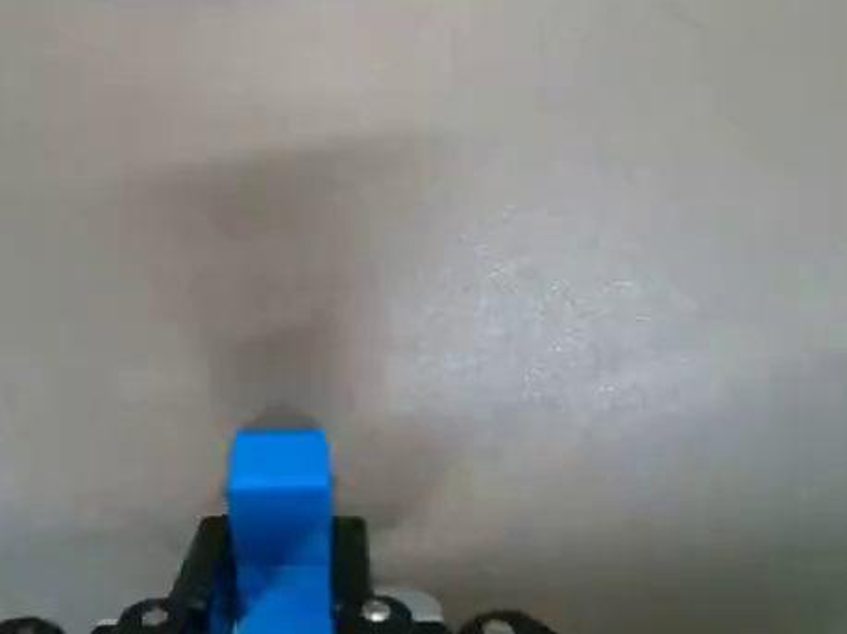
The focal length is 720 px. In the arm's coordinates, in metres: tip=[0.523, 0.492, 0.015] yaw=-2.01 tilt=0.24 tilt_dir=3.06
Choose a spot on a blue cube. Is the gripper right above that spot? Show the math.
Blue cube: pixel (283, 525)
Spot straight below the gripper: (288, 547)
Gap right in the picture ≈ 0.000 m
Gap up in the picture ≈ 0.014 m
Picture right, in the arm's axes = (cos(yaw), sin(yaw)) = (cos(-2.01), sin(-2.01)) = (-0.425, -0.905)
Picture up, in the arm's axes = (-sin(yaw), cos(yaw)) = (0.905, -0.425)
Move = gap right × picture right + gap up × picture up = 0.000 × (-0.425, -0.905) + 0.014 × (0.905, -0.425) = (0.013, -0.006) m
New position = tip + move = (0.523, 0.492) + (0.013, -0.006) = (0.536, 0.486) m
Length of the move = √(0.013² + (-0.006)²) = 0.014 m
Lined up (within 0.02 m)? 0.014 < 0.02, so yes
